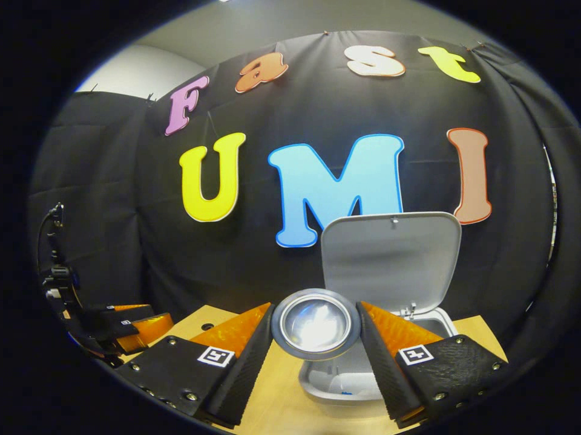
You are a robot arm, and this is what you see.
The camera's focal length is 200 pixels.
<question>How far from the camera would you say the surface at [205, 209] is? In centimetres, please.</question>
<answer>~59 centimetres</answer>
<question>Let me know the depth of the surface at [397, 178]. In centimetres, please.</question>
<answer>~39 centimetres</answer>
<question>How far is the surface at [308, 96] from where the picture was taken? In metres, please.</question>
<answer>~0.46 metres</answer>
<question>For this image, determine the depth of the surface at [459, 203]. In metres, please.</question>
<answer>~0.35 metres</answer>
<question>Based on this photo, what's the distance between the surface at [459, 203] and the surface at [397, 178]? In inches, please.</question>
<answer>~8 inches</answer>
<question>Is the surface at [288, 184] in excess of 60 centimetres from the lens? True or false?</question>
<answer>false</answer>
